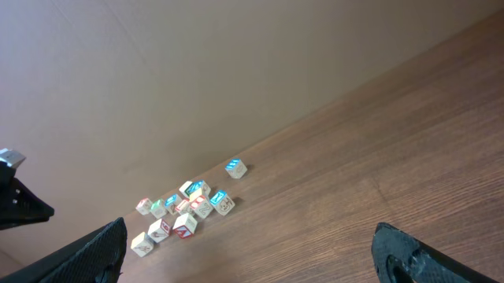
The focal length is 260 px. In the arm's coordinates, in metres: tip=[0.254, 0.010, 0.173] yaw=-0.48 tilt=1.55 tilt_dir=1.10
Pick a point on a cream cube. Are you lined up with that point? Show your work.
Cream cube: pixel (186, 223)
Where the gripper would land if it went straight down: below the image
Error right in the image: about -0.239 m
Error up in the image: about 0.286 m
Image right, in the arm's axes = (cos(yaw), sin(yaw)) = (cos(-0.48), sin(-0.48)) = (0.887, -0.462)
Image up, in the arm's axes = (-sin(yaw), cos(yaw)) = (0.462, 0.887)
Move = error right * image right + error up * image up = -0.239 * (0.887, -0.462) + 0.286 * (0.462, 0.887) = (-0.080, 0.364) m
Target = tip + move = (0.254, 0.010) + (-0.080, 0.364) = (0.174, 0.374) m
Distance to move = sqrt((-0.080)^2 + 0.364^2) = 0.373 m
Lined up (within 0.02 m)? 0.373 >= 0.02, so no
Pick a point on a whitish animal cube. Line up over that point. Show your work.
Whitish animal cube: pixel (221, 200)
Where the gripper would land if it went straight down: below the image
Error right in the image: about -0.161 m
Error up in the image: about 0.297 m
Image right, in the arm's axes = (cos(yaw), sin(yaw)) = (cos(-0.48), sin(-0.48)) = (0.887, -0.462)
Image up, in the arm's axes = (-sin(yaw), cos(yaw)) = (0.462, 0.887)
Move = error right * image right + error up * image up = -0.161 * (0.887, -0.462) + 0.297 * (0.462, 0.887) = (-0.006, 0.338) m
Target = tip + move = (0.254, 0.010) + (-0.006, 0.338) = (0.248, 0.348) m
Distance to move = sqrt((-0.006)^2 + 0.338^2) = 0.338 m
Lined up before moving (within 0.02 m)? 0.338 >= 0.02, so no
